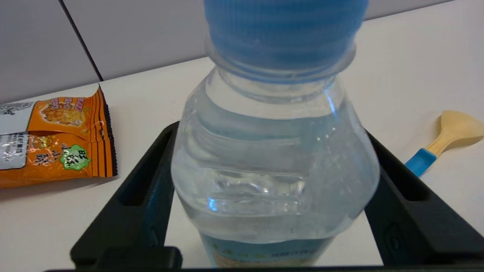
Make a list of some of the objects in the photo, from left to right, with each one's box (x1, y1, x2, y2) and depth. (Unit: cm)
- orange snack packet: [0, 86, 117, 188], 20.7 cm
- yellow spoon: [405, 110, 484, 176], 24.4 cm

